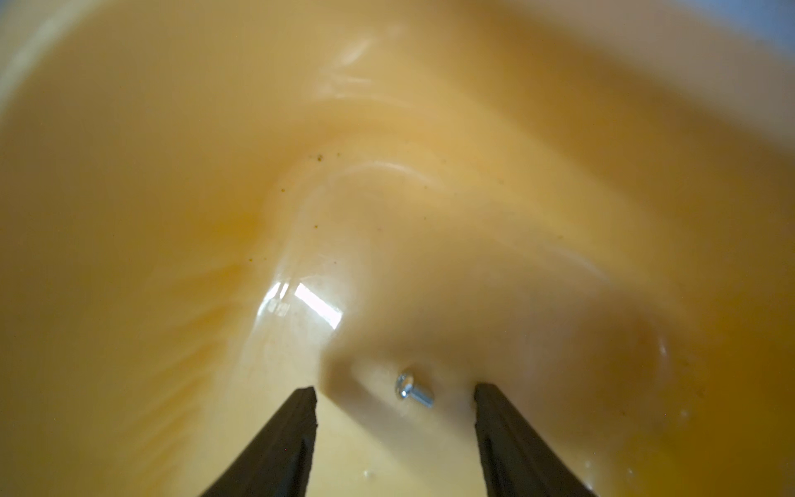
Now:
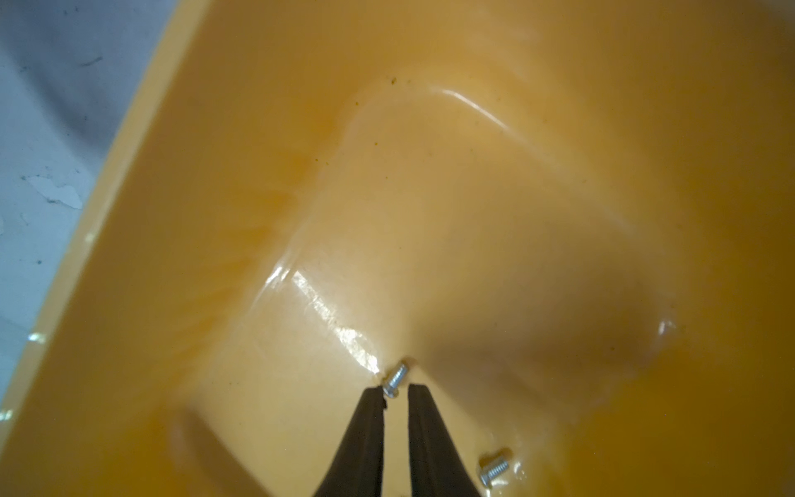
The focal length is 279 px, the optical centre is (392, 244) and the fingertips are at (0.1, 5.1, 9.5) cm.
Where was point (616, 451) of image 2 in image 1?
out of view
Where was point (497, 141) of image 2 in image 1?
[454, 203]
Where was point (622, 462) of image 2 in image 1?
out of view
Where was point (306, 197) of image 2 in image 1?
[249, 294]
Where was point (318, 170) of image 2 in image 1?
[255, 269]
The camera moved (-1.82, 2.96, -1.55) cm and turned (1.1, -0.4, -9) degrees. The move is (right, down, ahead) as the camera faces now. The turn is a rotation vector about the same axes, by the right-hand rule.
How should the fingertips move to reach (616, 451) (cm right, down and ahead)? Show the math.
Same point in image 1: out of view, so can't triangulate
Estimated depth ≈ 10.6 cm
Right of the camera ≈ 8.5 cm
Down from the camera ≈ 7.4 cm
From the fingertips = (right, down, depth) - fingertips = (8.5, 7.4, 10.6) - (0.1, 5.1, 9.5) = (8.4, 2.3, 1.1) cm
Would the fingertips close on that exact spot? no
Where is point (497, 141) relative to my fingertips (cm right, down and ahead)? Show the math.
Same point in image 1: (454, 203)
Lens distortion: small
Without the rotation = (454, 203) rotated by (-1.1, 0.4, 9) degrees = (461, 219)
Disparity in y = 219 - 141 = 78 px
Pixels from centre = 219 - 244 = -25 px
Depth = (focal length × move down - pixels from centre × move ahead) / disparity = (279 × 2.96 - (-25) × (-1.55)) / 78 = (825.84 - 38.75) / 78 = 787.09 / 78 = 10.1 cm
Right of the camera ≈ 3.8 cm
Down from the camera ≈ -3.5 cm
From the fingertips = (right, down, depth) - fingertips = (3.8, -3.5, 10.1) - (0.1, 5.1, 9.5) = (3.7, -8.6, 0.6) cm
Would the fingertips close on that exact spot? no
